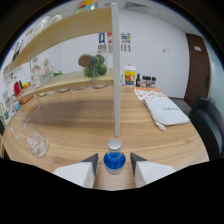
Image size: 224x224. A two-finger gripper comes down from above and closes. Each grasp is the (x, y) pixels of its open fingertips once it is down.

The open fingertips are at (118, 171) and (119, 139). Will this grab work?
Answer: Yes

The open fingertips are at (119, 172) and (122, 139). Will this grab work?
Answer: Yes

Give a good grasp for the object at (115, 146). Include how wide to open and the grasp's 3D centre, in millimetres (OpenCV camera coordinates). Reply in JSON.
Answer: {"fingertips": [[95, 155], [133, 154]], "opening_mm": 60, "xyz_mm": [4, 68, 125]}

